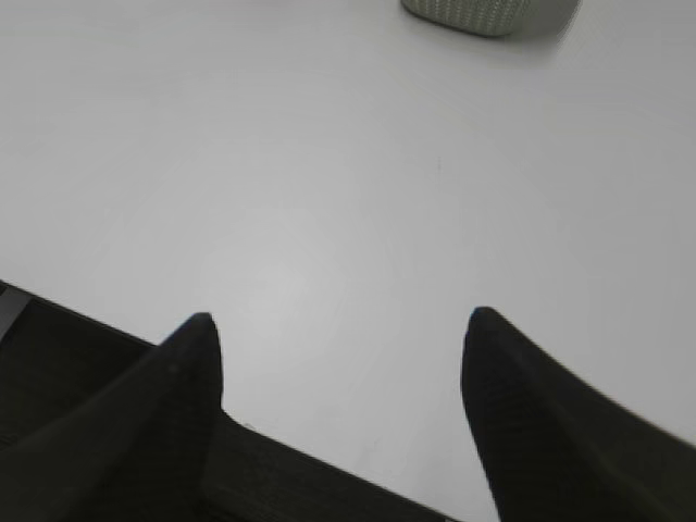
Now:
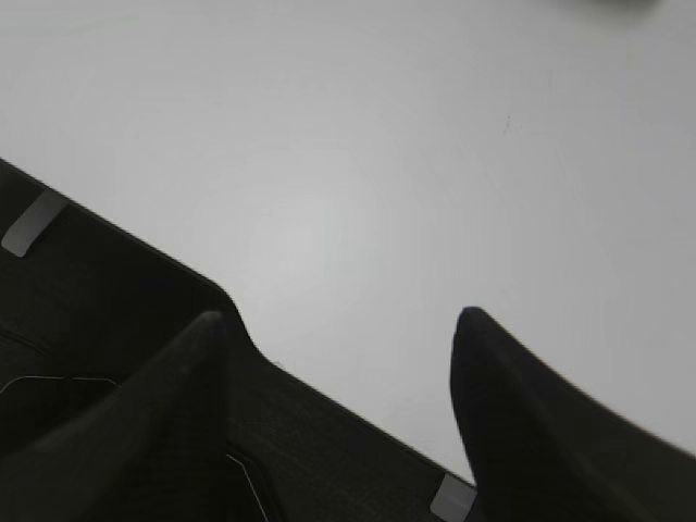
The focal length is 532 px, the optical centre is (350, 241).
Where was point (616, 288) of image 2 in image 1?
[556, 307]
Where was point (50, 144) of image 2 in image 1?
[8, 243]
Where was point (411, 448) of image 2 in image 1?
[385, 490]
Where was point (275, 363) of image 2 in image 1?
[248, 427]
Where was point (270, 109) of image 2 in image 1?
[217, 182]
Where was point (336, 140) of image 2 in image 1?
[282, 203]
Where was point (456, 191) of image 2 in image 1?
[399, 236]
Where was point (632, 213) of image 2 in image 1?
[561, 235]
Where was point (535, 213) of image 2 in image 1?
[474, 247]
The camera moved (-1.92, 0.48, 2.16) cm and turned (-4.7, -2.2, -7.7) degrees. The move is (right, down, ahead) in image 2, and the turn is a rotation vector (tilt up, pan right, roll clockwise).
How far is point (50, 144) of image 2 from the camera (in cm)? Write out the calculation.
In image 1: (8, 243)
Lens distortion: small
Corrected for the turn = (8, 243) rotated by (4.7, 2.2, 7.7) degrees = (40, 156)
Parallax in y = 156 - 144 = 12 px
Pixels from centre = 156 - 241 = -85 px
Depth = (focal length * move down - pixels from centre * move ahead) / parallax = (532 * 0.48 - (-85) * 2.16) / 12 = (255.36 - (-183.6)) / 12 = 438.96 / 12 = 36.6 cm
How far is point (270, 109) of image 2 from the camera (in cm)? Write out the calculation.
In image 1: (217, 182)
Lens distortion: small
Corrected for the turn = (217, 182) rotated by (4.7, 2.2, 7.7) degrees = (249, 122)
Parallax in x = 249 - 270 = -21 px
Pixels from centre = 249 - 350 = -101 px
Depth = (focal length * move right - pixels from centre * move ahead) / parallax = (532 * (-1.92) - (-101) * 2.16) / (-21) = (-1021.44 - (-218.16)) / (-21) = -803.28 / (-21) = 38.3 cm
